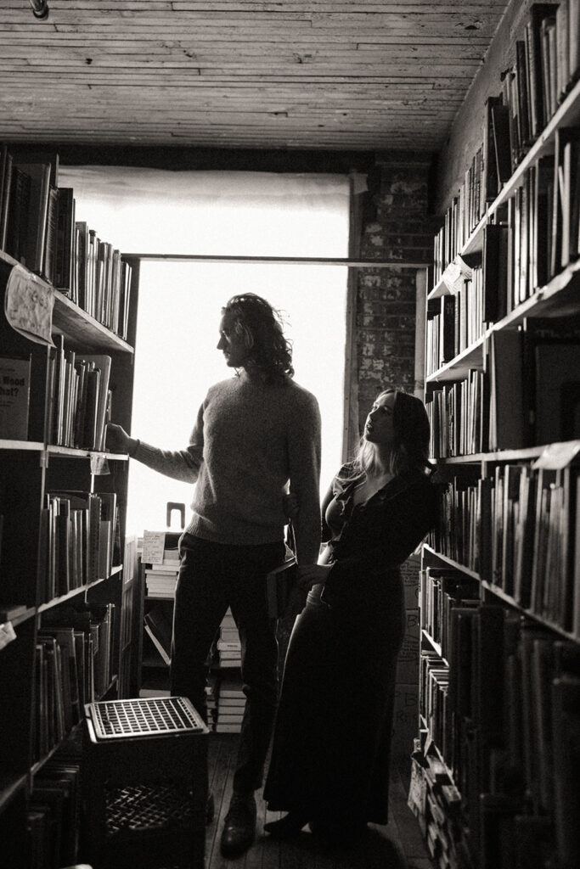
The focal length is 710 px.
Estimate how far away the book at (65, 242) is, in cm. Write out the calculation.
Endpoints: (66, 187), (63, 293)
Physical span ≈ 30.0 cm
Span in pixels = √((66 - 63)² + (293 - 187)²) = 106 px
Depth = focal length · physical span / span in pixels = 710 · 30.0 / 106 = 200.9 cm
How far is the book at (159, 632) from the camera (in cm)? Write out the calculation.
Endpoints: (145, 614), (170, 664)
Physical span ≈ 24.7 cm
Span in pixels = √((170 - 145)² + (664 - 614)²) = 56 px
Depth = focal length · physical span / span in pixels = 710 · 24.7 / 56 = 313.2 cm
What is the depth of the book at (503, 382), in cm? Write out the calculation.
Endpoints: (503, 330), (506, 450)
Physical span ≈ 25.8 cm
Span in pixels = √((506 - 503)² + (450 - 330)²) = 120 px
Depth = focal length · physical span / span in pixels = 710 · 25.8 / 120 = 152.7 cm
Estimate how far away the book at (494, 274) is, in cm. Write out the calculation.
Endpoints: (495, 224), (494, 323)
Physical span ≈ 23.9 cm
Span in pixels = √((495 - 494)² + (323 - 224)²) = 99 px
Depth = focal length · physical span / span in pixels = 710 · 23.9 / 99 = 171.4 cm
